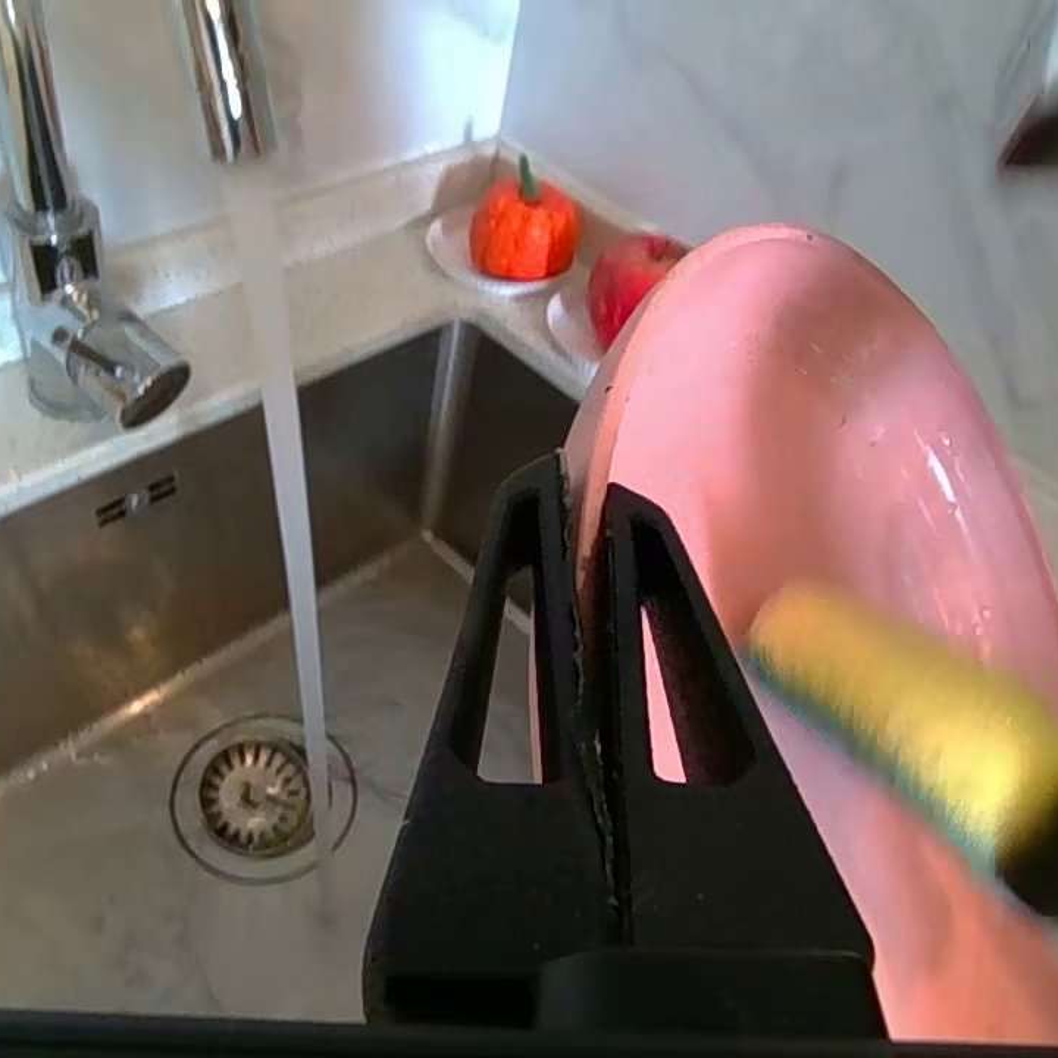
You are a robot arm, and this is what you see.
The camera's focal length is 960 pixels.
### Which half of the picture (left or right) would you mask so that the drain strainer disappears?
Left

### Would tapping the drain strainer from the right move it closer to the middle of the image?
No

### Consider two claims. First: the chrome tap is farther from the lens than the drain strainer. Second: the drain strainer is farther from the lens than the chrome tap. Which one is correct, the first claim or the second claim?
The second claim

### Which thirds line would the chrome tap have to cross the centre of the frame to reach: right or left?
Right

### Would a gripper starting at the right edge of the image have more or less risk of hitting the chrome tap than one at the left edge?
Less

